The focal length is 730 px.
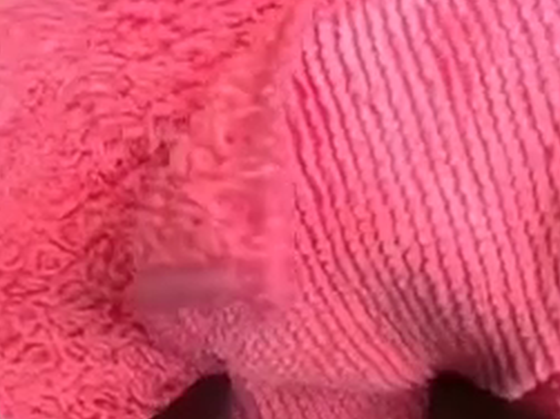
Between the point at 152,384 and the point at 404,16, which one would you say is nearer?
the point at 404,16

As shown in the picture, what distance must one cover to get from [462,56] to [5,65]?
0.224 feet

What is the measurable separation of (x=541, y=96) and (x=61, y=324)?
7.7 centimetres

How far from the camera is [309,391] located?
10.4 centimetres

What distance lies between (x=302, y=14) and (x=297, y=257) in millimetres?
30

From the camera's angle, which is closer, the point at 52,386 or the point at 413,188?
the point at 413,188

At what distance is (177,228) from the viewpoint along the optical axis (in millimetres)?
97

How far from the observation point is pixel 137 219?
10.4 centimetres

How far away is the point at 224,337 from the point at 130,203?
24mm

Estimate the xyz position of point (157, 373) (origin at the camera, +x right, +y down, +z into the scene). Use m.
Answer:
(-0.019, 0.026, 0.111)

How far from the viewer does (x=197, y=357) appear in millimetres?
106

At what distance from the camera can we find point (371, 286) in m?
0.10

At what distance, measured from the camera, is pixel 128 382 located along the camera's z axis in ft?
0.37

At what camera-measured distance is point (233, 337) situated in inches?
3.95

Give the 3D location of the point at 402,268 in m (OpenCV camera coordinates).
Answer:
(0.016, 0.008, 0.093)

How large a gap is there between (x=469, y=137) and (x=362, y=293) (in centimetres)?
2.4

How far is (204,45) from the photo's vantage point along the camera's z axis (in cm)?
10.3

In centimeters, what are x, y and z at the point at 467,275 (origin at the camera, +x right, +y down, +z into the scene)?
(2.4, 0.8, 9.1)

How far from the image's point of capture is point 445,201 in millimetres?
91

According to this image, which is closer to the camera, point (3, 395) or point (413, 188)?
point (413, 188)

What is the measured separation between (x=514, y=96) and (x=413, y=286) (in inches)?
1.03
